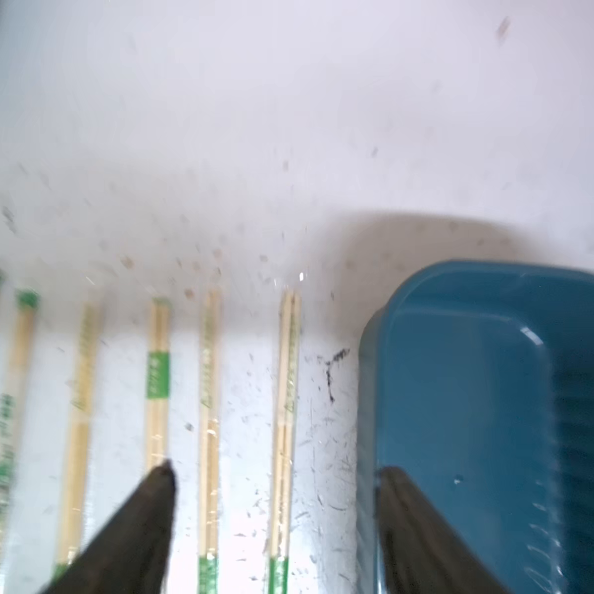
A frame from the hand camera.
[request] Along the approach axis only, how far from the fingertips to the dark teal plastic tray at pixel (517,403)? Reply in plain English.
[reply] 11.3 centimeters forward.
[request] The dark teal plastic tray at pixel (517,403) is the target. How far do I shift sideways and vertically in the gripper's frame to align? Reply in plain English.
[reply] The sideways and vertical offset from the gripper's axis to the dark teal plastic tray at pixel (517,403) is 16.8 centimeters right and 8.1 centimeters down.
